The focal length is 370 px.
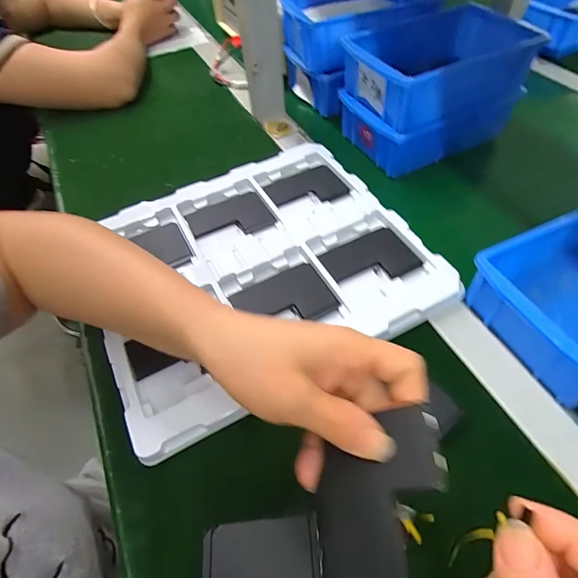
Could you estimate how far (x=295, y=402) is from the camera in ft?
0.588

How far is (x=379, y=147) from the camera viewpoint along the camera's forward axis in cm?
46.8

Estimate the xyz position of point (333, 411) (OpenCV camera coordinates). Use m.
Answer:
(0.022, 0.059, 0.182)

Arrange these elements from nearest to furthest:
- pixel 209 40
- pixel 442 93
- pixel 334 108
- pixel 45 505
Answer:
pixel 45 505 < pixel 442 93 < pixel 334 108 < pixel 209 40

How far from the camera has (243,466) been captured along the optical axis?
0.959ft

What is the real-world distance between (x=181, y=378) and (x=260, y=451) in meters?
0.090

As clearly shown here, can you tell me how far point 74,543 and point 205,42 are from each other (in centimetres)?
88.1

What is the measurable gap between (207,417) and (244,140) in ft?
1.512

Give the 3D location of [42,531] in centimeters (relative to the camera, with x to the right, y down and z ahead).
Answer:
(-14.6, 14.3, 22.1)

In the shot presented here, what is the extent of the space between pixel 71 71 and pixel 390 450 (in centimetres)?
70.6

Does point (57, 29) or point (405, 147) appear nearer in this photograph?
point (405, 147)

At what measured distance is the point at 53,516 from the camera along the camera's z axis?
23.4cm

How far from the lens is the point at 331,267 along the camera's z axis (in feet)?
1.270

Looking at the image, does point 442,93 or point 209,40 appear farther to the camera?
point 209,40

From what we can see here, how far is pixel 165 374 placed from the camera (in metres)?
0.324

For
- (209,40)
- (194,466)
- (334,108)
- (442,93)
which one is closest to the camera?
(194,466)

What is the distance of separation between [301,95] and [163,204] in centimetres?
31.8

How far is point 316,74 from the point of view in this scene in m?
0.525

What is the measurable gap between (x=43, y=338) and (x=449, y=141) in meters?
1.159

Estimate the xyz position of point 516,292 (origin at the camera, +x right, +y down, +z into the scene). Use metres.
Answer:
(0.180, 0.003, 0.297)

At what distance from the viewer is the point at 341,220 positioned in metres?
0.415

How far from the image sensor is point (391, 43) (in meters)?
0.500

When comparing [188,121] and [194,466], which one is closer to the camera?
[194,466]
